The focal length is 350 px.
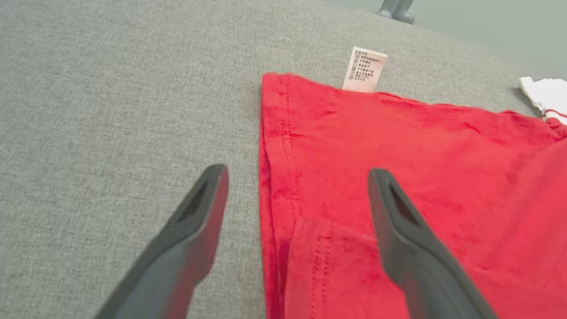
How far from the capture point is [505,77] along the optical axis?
35.2 cm

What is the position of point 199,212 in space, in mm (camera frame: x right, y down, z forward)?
(-20, 13, 85)

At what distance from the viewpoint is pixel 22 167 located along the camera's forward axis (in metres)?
0.169

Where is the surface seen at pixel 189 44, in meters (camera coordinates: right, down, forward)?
(-0.068, -0.084, 0.253)

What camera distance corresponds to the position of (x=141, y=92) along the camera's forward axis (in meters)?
0.214

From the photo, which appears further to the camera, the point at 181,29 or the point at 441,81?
the point at 441,81

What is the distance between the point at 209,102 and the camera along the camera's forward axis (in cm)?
22.2

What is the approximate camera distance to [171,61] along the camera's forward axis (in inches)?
9.38

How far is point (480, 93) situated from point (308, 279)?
25.3cm

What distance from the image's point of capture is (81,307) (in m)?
0.142

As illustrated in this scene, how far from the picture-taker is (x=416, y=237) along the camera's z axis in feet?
0.255

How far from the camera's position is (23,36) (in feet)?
0.730

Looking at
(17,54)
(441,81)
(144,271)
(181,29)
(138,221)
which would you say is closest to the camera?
(144,271)

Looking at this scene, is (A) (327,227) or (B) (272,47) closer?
(A) (327,227)

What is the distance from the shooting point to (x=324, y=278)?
0.166m

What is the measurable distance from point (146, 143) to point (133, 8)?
13.6cm

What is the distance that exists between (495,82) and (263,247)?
29.8 cm

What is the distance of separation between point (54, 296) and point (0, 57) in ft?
0.513

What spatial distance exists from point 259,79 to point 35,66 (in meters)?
0.139

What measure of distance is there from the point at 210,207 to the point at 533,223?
220 millimetres

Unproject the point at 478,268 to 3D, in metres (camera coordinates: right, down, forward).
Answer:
(0.106, 0.059, 0.186)

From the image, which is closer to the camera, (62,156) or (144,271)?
(144,271)

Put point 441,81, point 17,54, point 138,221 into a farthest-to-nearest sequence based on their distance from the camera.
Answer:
point 441,81 → point 17,54 → point 138,221
